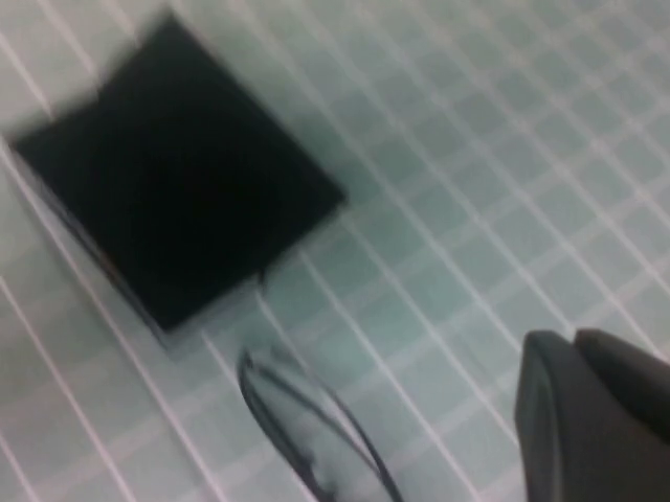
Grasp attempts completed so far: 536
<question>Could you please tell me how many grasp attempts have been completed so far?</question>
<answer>536 grasp attempts</answer>
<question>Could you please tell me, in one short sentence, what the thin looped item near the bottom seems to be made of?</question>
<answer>It is too blurry to be certain, but it could be metal or plastic.</answer>
<question>How far from the camera would you say the point at 186,356 is? Tell me briefly.</question>
<answer>Estimated at 38.2 cm.</answer>
<question>Which has the larger depth value, the point at 597,307 or the point located at 178,178? Tell me briefly.</question>
<answer>The point at 597,307 is the more distant one.</answer>
<question>Tell me the distance from the viewpoint to the point at 308,16. Tell me briefly.</question>
<answer>It's roughly 52.3 cm from the lens.</answer>
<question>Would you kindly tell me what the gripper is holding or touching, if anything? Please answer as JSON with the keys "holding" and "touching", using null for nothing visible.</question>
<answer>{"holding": null, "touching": null}</answer>
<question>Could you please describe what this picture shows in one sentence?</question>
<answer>A blurry view shows a black, square-cornered object and a dark, thin, looped item on a pale grey-green surface with a grid of lighter lines, with part of a dark gripper at the lower right.</answer>
